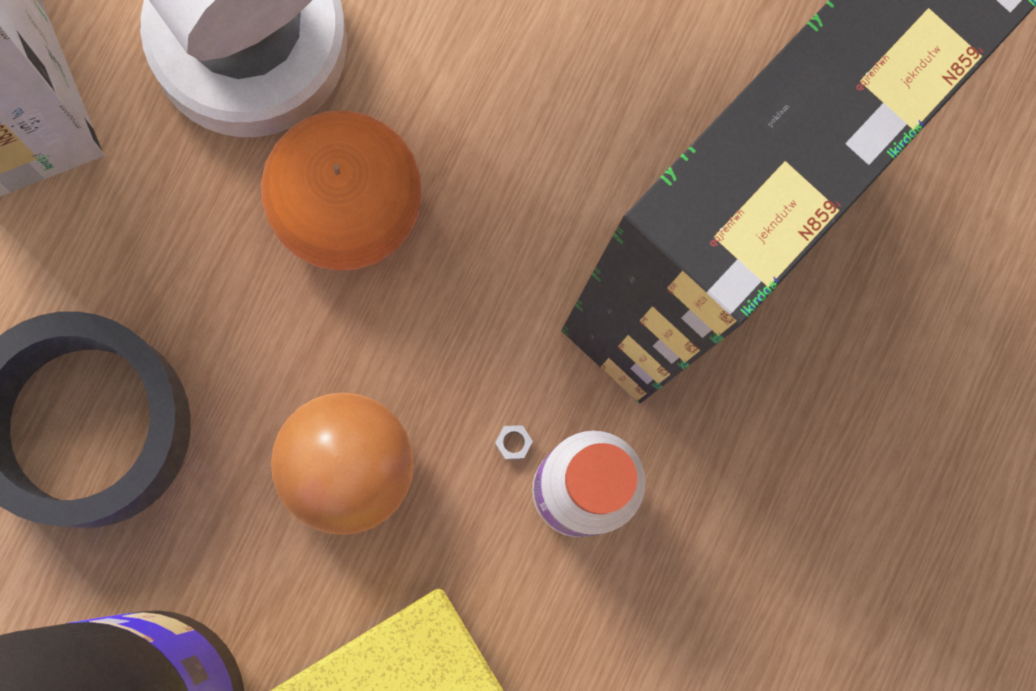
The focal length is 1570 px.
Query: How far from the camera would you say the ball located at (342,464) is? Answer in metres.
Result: About 0.707 metres
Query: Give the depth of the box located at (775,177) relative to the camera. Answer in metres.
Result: About 0.533 metres
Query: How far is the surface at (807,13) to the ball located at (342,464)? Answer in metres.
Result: About 0.341 metres
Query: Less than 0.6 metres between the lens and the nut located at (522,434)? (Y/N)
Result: N
